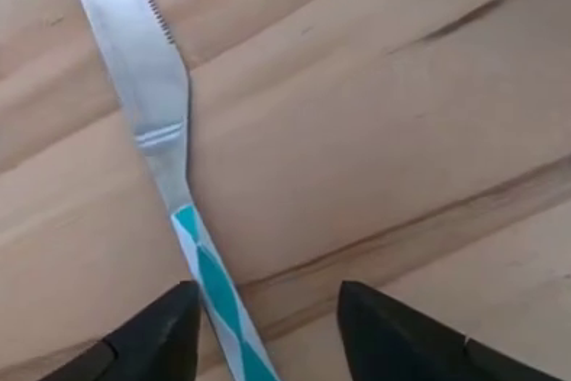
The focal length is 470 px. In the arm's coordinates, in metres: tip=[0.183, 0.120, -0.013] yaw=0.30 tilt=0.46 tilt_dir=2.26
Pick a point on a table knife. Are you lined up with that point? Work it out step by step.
Table knife: at (176, 177)
Where the gripper would land: (273, 306)
Offset right in the image ≈ -0.023 m
Offset up in the image ≈ 0.031 m
Image right, in the arm's axes = (cos(yaw), sin(yaw)) = (cos(0.30), sin(0.30)) = (0.955, 0.296)
Image up, in the arm's axes = (-sin(yaw), cos(yaw)) = (-0.296, 0.955)
Move = offset right * image right + offset up * image up = -0.023 * (0.955, 0.296) + 0.031 * (-0.296, 0.955) = (-0.031, 0.023) m
Target = tip + move = (0.183, 0.120) + (-0.031, 0.023) = (0.152, 0.143) m
Length of the move = sqrt((-0.031)^2 + 0.023^2) = 0.039 m
Lined up (within 0.02 m)? 0.039 >= 0.02, so no
